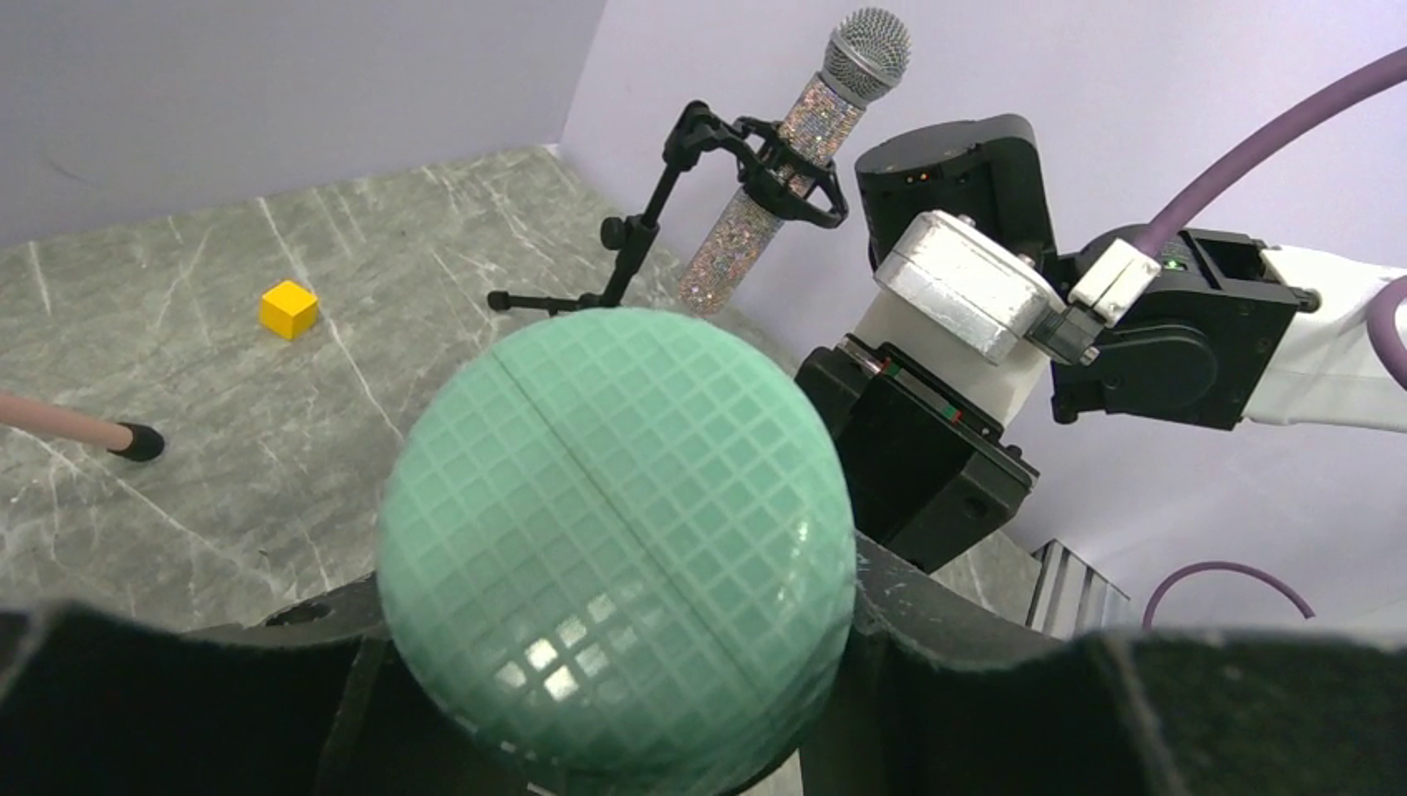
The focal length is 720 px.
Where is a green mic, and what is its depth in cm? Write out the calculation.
Position in the image: (618, 548)
Endpoints: (379, 552), (853, 552)
Size in pixels = 853 − 379 = 474 px
Actual size ≈ 5.0 cm
Distance = focal length × actual size / size in pixels = 720 × 5.0 / 474 = 7.6 cm
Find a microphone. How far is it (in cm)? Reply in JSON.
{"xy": [866, 50], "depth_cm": 41.6}
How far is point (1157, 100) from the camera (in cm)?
54.7
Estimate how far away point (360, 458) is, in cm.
45.8
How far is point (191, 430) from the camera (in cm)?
42.2
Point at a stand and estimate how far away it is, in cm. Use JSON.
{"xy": [769, 166], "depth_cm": 45.5}
